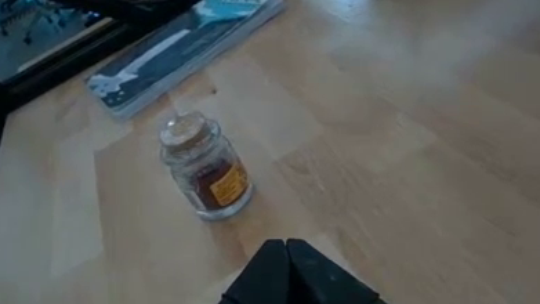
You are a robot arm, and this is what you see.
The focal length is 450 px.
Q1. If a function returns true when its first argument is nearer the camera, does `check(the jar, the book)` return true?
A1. yes

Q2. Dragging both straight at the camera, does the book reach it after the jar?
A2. yes

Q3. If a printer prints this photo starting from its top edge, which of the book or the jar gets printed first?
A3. the book

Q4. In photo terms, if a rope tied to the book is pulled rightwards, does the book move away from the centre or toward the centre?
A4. toward the centre

